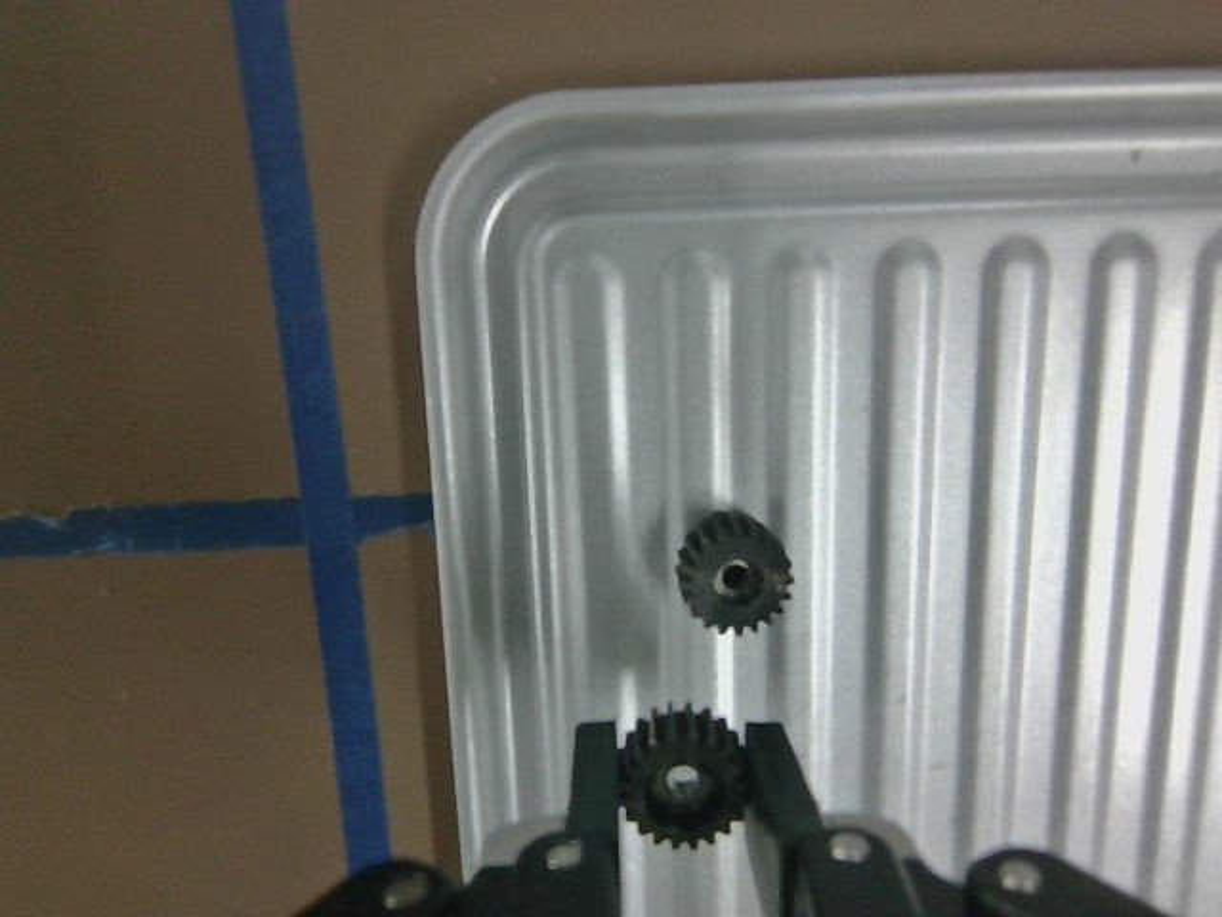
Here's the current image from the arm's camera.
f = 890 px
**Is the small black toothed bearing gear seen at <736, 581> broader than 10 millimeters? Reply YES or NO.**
YES

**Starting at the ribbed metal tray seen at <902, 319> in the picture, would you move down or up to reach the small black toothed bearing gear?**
down

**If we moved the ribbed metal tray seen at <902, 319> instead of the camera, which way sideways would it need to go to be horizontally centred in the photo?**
left

